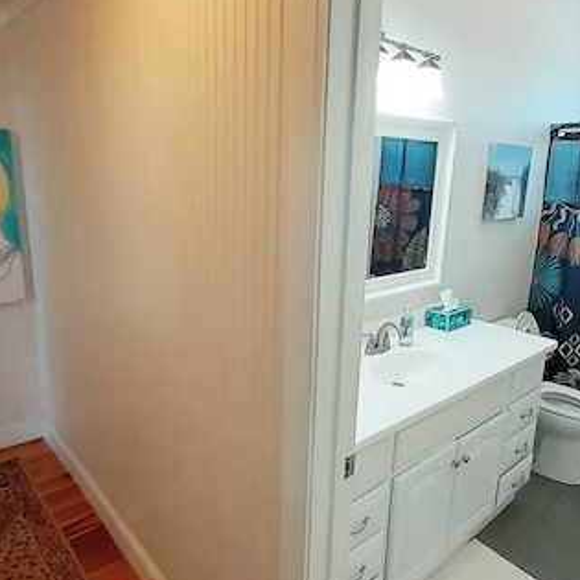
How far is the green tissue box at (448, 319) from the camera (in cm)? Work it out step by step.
Opposite edges: (424, 320), (472, 317)
Physical size ≈ 22.9 cm
Apparent size = √((472 - 424)² + (320 - 317)²) = 48 px
Focal length ≈ 530 px
Depth = focal length × physical size / apparent size = 530 × 22.9 / 48 = 252.9 cm
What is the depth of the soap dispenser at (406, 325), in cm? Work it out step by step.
Opposite edges: (408, 304), (408, 345)
Physical size ≈ 18.2 cm
Apparent size = 345 - 304 = 41 px
Depth = focal length × physical size / apparent size = 530 × 18.2 / 41 = 235.3 cm
